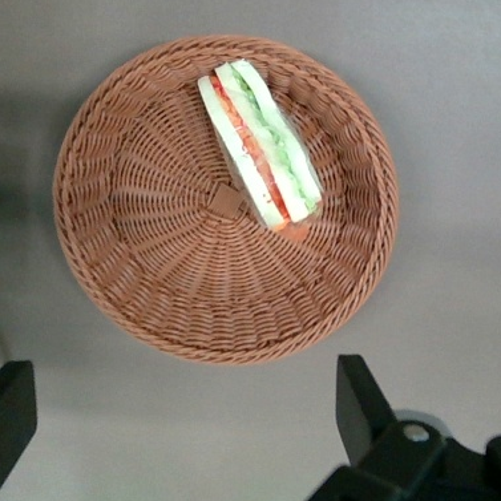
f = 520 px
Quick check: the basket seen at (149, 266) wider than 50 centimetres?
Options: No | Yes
No
